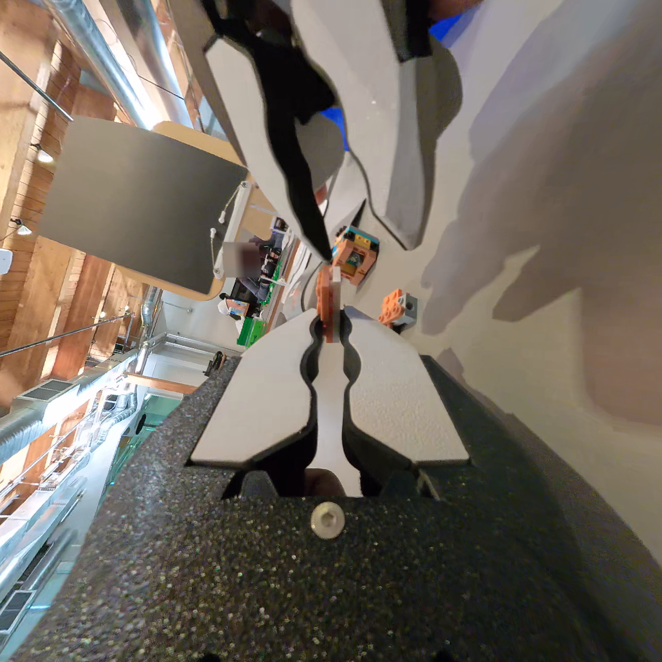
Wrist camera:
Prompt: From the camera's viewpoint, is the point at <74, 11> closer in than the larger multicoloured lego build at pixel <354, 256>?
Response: No.

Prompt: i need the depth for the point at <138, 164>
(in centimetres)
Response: 59.2 centimetres.

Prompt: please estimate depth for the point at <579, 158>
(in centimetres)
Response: 11.2 centimetres.

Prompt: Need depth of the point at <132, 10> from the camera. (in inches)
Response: 106.1 inches.

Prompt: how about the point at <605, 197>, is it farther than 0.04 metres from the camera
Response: Yes.

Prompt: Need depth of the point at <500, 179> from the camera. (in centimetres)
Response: 14.7 centimetres.

